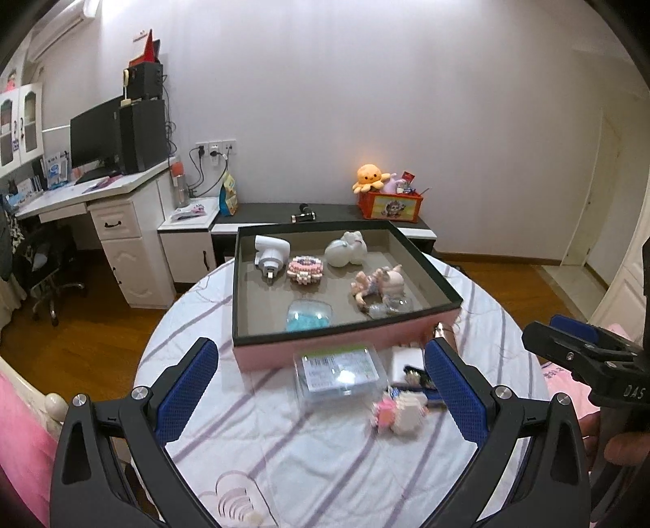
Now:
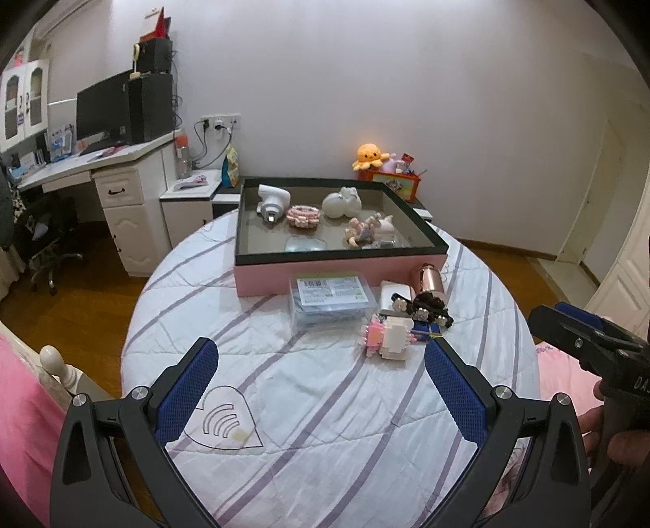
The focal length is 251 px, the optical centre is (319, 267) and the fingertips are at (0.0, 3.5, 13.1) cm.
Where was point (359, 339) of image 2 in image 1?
[370, 415]
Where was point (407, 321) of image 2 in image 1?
[420, 398]
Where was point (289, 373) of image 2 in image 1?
[299, 457]
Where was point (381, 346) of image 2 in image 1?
[393, 424]
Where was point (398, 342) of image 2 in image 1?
[411, 421]
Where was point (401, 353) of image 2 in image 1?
[413, 430]
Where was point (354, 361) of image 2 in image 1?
[365, 439]
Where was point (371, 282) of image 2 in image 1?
[381, 347]
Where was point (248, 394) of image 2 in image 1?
[260, 480]
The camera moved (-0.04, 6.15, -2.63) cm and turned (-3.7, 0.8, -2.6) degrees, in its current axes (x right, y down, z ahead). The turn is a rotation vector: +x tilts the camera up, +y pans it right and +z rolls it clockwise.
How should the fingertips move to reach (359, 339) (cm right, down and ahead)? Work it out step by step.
Same point in image 1: (370, 415)
Lens distortion: too large to triangulate
Estimated depth: about 25.5 cm
Right of the camera: about 4.3 cm
Down from the camera: about 7.7 cm
Offset = (right, down, depth) - fingertips = (4.3, 7.7, 25.5) - (0.0, 3.5, 13.1) = (4.3, 4.2, 12.4) cm
Would the fingertips close on that exact spot? no
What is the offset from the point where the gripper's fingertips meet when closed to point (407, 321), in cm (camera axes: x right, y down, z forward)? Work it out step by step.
Same point in image 1: (420, 398)
Lens distortion: too large to triangulate
Estimated depth: about 23.8 cm
Right of the camera: about 8.9 cm
Down from the camera: about 5.5 cm
Offset = (right, down, depth) - fingertips = (8.9, 5.5, 23.8) - (0.0, 3.5, 13.1) = (8.9, 2.0, 10.7) cm
Would the fingertips close on that exact spot? no
